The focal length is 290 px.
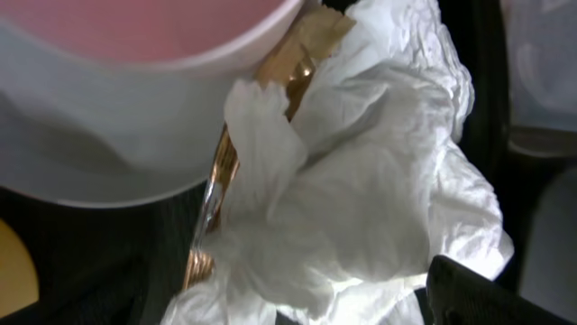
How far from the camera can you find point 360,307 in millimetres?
116

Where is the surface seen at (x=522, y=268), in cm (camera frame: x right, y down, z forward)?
(8.9, 4.0, 10.9)

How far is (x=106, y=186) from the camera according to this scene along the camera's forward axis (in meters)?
0.133

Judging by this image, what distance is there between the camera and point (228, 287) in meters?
0.103

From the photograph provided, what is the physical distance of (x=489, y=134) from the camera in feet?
0.416

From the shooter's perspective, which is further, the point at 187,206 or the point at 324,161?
the point at 187,206

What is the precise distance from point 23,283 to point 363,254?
15.7 centimetres

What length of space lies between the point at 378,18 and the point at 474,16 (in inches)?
2.09

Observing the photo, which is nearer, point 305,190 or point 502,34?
point 305,190

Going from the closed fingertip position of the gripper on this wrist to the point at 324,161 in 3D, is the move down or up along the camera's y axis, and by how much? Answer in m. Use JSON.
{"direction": "up", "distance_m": 0.035}

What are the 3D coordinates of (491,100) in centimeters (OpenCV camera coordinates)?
(8.8, -2.6, 12.3)

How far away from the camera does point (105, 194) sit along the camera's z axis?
129 millimetres

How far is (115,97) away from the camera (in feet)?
0.455

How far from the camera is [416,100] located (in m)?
0.098

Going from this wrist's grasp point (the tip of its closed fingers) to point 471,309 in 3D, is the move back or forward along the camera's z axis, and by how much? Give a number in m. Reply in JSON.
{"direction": "back", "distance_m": 0.022}

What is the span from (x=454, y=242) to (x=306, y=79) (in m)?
0.073

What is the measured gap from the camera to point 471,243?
99 millimetres

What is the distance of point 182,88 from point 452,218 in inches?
4.90

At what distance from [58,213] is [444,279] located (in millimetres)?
175

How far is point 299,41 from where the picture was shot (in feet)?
0.297

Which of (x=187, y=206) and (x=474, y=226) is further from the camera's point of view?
(x=187, y=206)

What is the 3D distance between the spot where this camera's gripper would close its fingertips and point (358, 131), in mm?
51

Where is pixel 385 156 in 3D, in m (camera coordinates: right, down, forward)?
(0.031, -0.002, 0.092)

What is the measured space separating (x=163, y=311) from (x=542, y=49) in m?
0.210

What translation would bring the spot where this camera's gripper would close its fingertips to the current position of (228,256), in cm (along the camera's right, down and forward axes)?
(-1.9, -0.3, 0.3)
